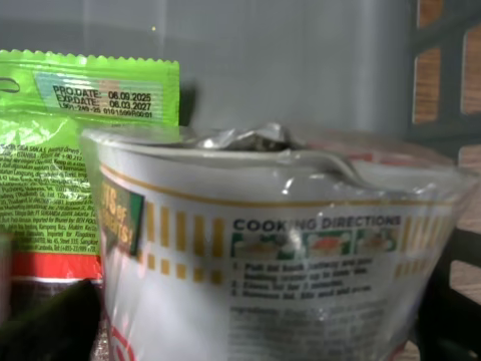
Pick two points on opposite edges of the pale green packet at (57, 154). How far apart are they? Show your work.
Physical size: about 6.5 cm
Edges: (55, 254), (59, 55)
Apparent size = sqrt((59 - 55)^2 + (254 - 55)^2) = 199 px
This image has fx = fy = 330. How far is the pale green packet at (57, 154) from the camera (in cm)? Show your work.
Distance = focal length * physical size / apparent size = 330 * 6.5 / 199 = 10.8 cm
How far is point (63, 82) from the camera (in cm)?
10.8
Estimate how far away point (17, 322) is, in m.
0.07
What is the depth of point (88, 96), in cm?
11.2
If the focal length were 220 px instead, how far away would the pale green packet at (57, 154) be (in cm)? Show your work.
Distance = focal length * physical size / apparent size = 220 * 6.5 / 199 = 7.2 cm
